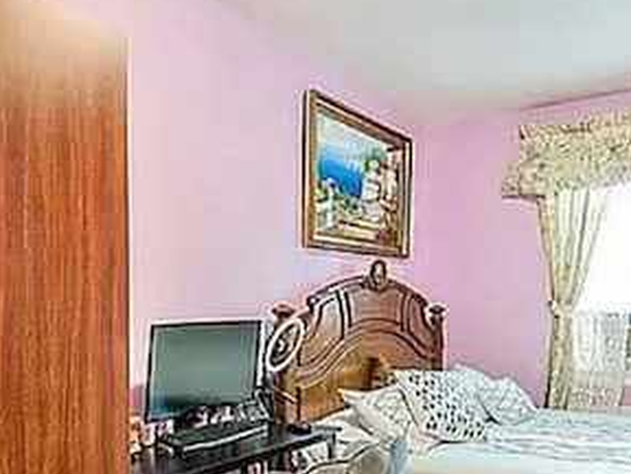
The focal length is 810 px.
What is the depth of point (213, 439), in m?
2.944
